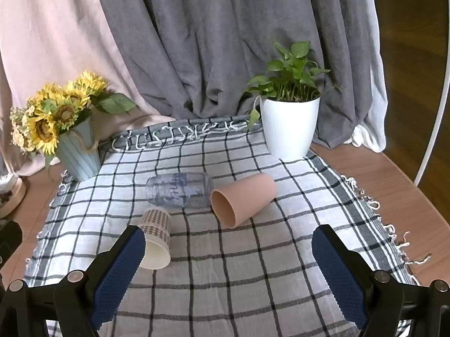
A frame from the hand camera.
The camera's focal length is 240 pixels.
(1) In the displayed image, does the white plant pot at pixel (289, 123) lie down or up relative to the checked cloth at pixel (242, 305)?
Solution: Up.
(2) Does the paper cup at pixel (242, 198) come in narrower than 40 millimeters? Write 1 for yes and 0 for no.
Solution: 0
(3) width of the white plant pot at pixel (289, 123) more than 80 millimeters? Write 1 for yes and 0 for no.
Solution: 1
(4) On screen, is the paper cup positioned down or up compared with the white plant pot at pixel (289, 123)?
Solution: Down.
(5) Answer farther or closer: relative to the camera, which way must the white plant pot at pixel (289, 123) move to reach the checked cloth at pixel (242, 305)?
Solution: Closer.
